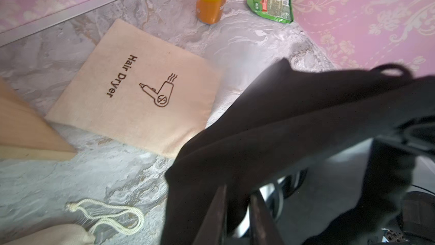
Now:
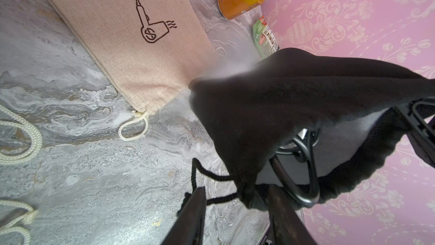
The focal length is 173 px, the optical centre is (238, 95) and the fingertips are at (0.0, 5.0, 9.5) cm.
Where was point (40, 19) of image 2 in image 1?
[102, 147]
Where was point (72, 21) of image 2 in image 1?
[114, 137]
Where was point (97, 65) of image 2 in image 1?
[143, 150]
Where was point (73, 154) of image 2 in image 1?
[161, 210]
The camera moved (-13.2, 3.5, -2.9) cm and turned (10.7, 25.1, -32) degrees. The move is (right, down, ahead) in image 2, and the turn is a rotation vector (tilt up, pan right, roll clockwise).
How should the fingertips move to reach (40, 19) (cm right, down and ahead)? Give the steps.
Match in image 1: (102, 147)
Lens distortion: small
With the camera's turn undone = (102, 147) rotated by (-10.7, -25.1, 32) degrees = (-150, 53)
Parallax in x = -150 - 40 = -190 px
Pixels from centre = -150 - 238 = -388 px
Depth = (focal length · move right - pixels from centre · move ahead) / parallax = (173 · (-13.2) - (-388) · (-2.9)) / (-190) = (-2283.6 - 1125.2) / (-190) = -3408.8 / (-190) = 17.9 cm
Right of the camera ≈ -20.6 cm
Down from the camera ≈ -7.4 cm
From the fingertips = (right, down, depth) - fingertips = (-20.6, -7.4, 17.9) - (0.0, 5.0, 9.5) = (-20.6, -12.4, 8.4) cm
Between the fingers? no
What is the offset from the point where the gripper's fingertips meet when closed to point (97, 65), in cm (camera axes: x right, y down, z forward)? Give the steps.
Match in image 1: (143, 150)
Lens distortion: small
With the camera's turn undone = (143, 150) rotated by (-10.7, -25.1, 32) degrees = (-51, 100)
Parallax in x = -51 - 97 = -148 px
Pixels from centre = -51 - 238 = -289 px
Depth = (focal length · move right - pixels from centre · move ahead) / parallax = (173 · (-13.2) - (-289) · (-2.9)) / (-148) = (-2283.6 - 838.1) / (-148) = -3121.7 / (-148) = 21.1 cm
Right of the camera ≈ -17.2 cm
Down from the camera ≈ -3.4 cm
From the fingertips = (right, down, depth) - fingertips = (-17.2, -3.4, 21.1) - (0.0, 5.0, 9.5) = (-17.2, -8.4, 11.6) cm
Between the fingers? no
